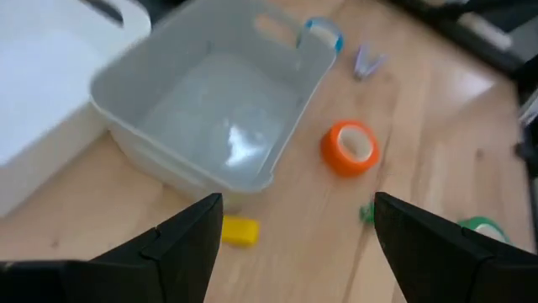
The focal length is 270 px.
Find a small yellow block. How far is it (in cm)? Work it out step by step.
Pixel: (239, 227)
Opposite edges: (237, 244), (242, 218)
Size in pixels = sqrt((242 - 237)^2 + (244 - 218)^2) = 26 px
Real size: about 2.1 cm
Depth = focal length * real size / size in pixels = 270 * 2.1 / 26 = 21.8 cm
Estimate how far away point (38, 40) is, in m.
0.260
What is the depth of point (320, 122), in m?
0.333
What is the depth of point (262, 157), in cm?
28.1
